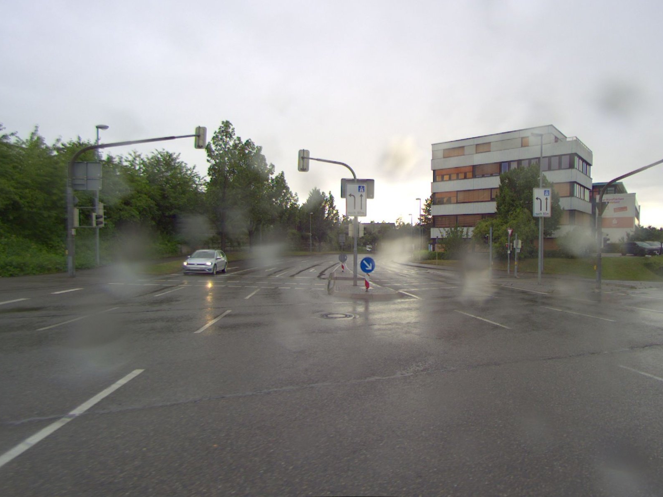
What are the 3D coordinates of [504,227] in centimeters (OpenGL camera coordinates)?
(1631, 193, -3759)

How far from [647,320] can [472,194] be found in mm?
47115

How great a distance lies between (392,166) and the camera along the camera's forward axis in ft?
61.8

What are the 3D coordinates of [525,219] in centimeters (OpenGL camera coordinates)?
(2032, 294, -4162)

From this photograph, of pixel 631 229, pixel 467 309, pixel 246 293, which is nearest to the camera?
pixel 467 309

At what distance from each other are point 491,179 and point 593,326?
4756cm

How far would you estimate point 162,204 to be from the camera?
38.4 meters

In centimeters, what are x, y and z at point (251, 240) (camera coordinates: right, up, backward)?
(-1190, 115, -6221)

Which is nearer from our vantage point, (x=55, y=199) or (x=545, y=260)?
(x=55, y=199)

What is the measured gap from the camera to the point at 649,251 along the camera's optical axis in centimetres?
4156

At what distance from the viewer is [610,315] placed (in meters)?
10.2

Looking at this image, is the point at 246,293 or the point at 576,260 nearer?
the point at 246,293

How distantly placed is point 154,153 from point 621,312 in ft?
126

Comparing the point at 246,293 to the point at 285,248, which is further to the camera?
the point at 285,248

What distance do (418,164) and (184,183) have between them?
2930 centimetres

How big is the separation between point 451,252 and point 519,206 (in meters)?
11.1

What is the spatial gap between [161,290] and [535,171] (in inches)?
1618

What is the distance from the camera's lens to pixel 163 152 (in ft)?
126

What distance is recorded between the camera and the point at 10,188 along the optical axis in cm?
2276

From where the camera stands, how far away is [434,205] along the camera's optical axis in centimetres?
5816

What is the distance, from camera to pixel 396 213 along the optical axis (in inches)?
749

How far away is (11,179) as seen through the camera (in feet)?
77.8

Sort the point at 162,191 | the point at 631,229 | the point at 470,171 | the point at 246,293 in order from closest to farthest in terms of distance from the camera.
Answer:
the point at 246,293
the point at 162,191
the point at 470,171
the point at 631,229
